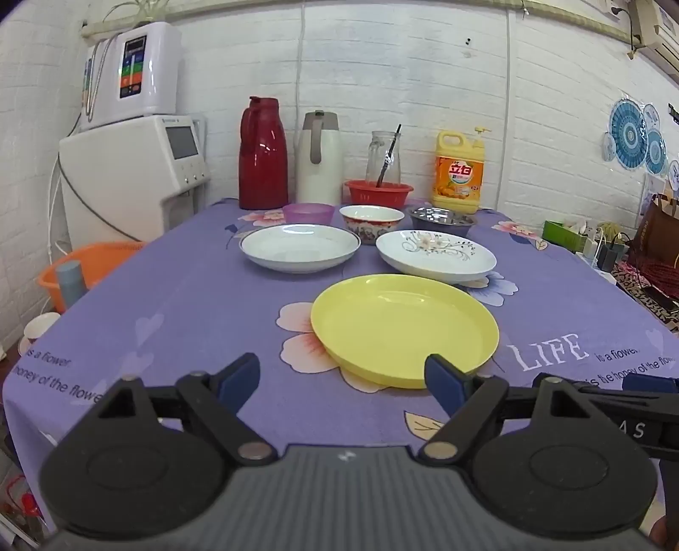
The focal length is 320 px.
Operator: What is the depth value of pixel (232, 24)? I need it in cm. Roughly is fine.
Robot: 68 cm
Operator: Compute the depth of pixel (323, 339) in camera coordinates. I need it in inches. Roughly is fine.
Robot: 10 in
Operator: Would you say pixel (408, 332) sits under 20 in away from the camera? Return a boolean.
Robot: true
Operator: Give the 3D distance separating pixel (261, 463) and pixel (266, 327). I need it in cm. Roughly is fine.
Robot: 26 cm
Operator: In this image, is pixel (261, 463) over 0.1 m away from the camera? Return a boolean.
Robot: false
